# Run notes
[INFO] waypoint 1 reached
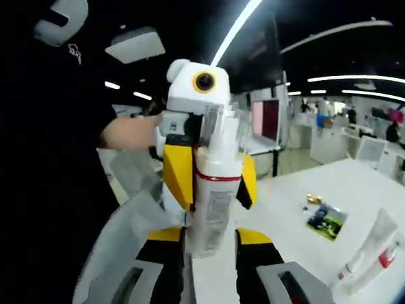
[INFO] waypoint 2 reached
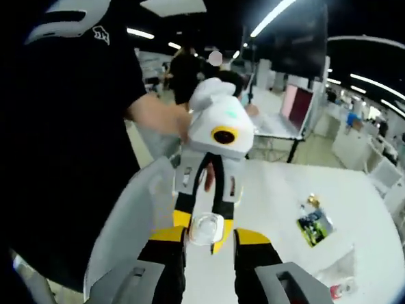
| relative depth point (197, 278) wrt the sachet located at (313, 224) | -9 centimeters |
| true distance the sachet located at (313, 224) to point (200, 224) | 46 centimeters |
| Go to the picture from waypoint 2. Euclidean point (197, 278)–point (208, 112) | 35 centimeters |
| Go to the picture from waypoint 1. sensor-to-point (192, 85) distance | 16 centimeters |
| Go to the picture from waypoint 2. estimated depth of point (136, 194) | 29 centimeters |
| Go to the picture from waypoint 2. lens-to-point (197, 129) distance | 15 centimeters |
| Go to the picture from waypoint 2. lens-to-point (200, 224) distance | 12 centimeters |
